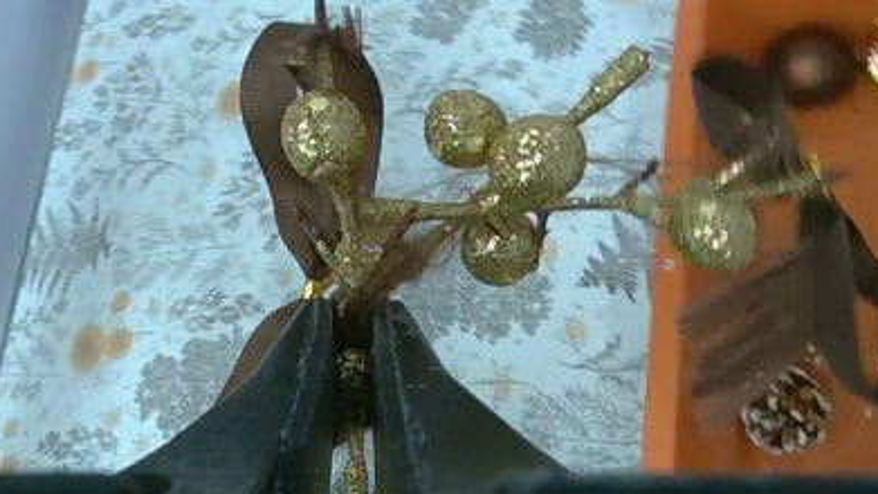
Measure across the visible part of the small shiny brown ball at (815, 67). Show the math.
Actual size ≈ 4.7 cm
Edges: (791, 29), (835, 99)
Size in the image = √((835 − 791)² + (99 − 29)²) = 83 px
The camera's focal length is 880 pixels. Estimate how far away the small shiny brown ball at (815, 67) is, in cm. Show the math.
Depth = focal length × actual size / size in the image = 880 × 4.7 / 83 = 49.8 cm
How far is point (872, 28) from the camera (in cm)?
49.4
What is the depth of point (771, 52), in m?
0.512
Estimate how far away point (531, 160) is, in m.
0.157
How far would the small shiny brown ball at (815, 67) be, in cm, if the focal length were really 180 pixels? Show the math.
Depth = focal length × actual size / size in the image = 180 × 4.7 / 83 = 10.2 cm
